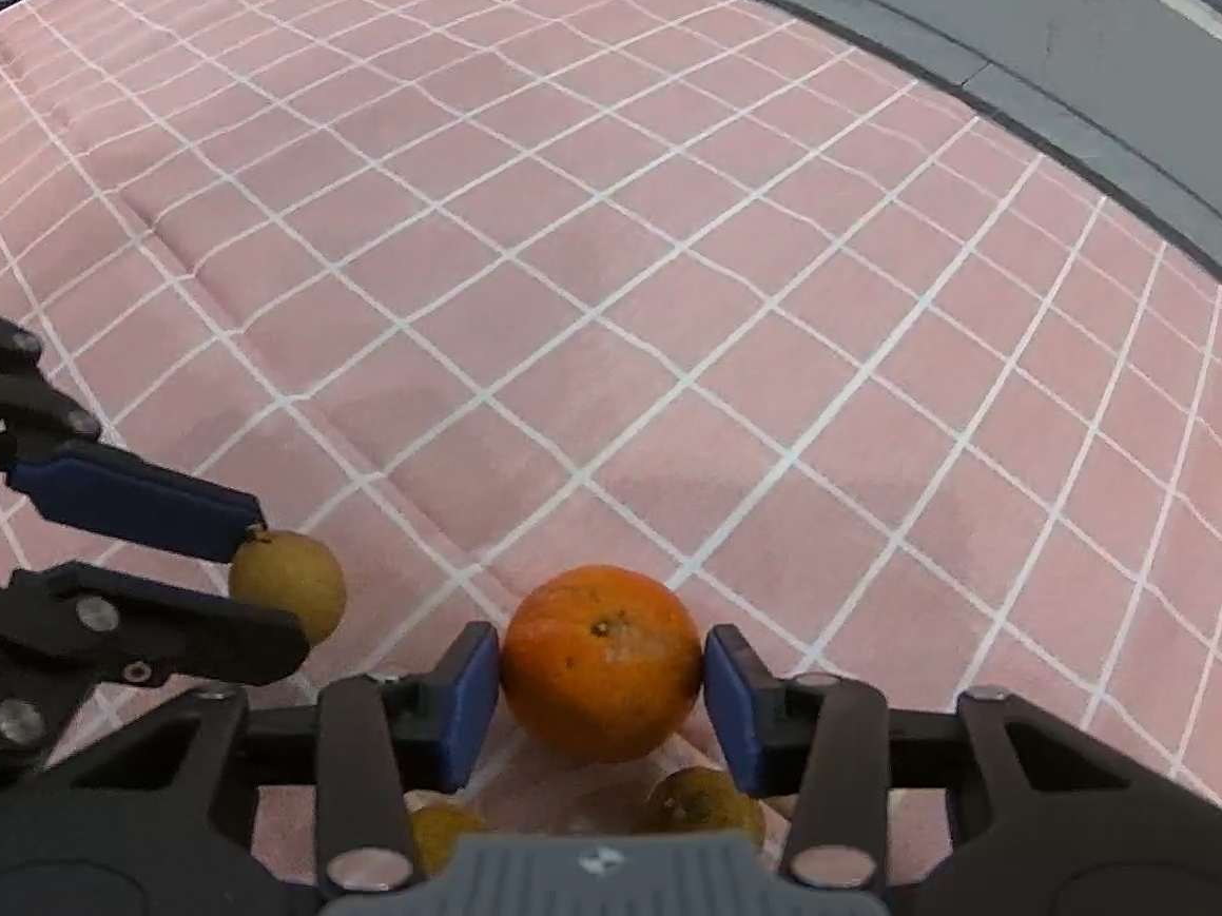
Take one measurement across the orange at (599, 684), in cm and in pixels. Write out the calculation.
Actual size ~ 3.8 cm
Edge pixels: (595, 762), (607, 565)
Apparent size = sqrt((607 - 595)**2 + (762 - 565)**2) = 197 px
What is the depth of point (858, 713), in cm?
8.9
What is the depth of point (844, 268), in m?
0.269
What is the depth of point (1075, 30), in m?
1.071
